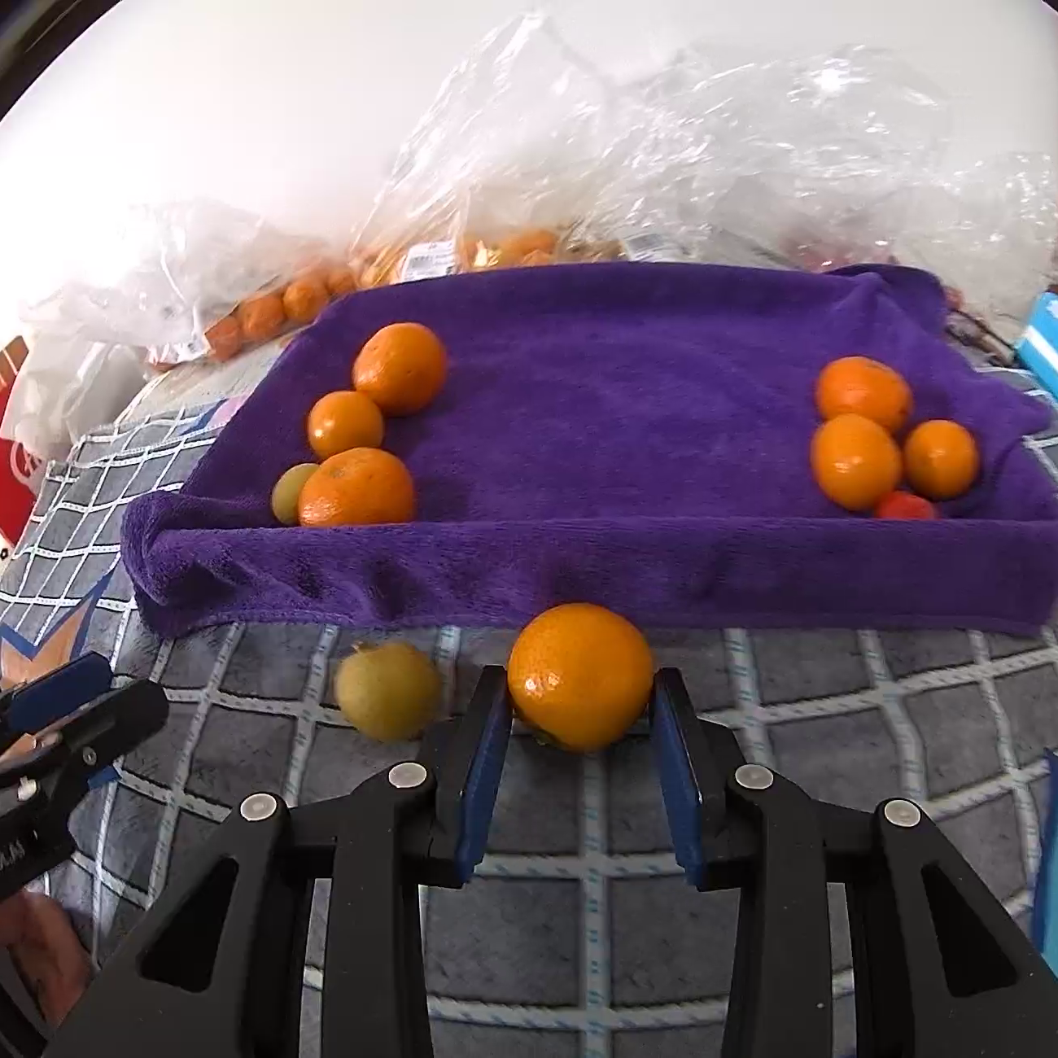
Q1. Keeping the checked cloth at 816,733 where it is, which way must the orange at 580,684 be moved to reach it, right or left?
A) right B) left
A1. A

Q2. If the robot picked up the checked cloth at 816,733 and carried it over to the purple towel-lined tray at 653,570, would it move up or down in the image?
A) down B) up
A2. B

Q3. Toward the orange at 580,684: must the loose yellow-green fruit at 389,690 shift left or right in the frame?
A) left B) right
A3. B

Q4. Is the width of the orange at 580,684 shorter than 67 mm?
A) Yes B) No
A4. A

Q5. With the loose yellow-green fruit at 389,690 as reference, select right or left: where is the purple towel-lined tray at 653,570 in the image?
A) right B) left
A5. A

